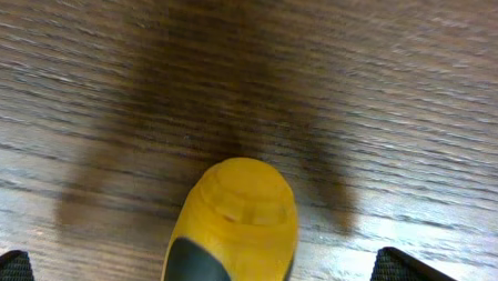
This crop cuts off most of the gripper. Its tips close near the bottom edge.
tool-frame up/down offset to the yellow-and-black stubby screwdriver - 2.4 centimetres up
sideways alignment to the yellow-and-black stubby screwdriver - 0.7 centimetres right
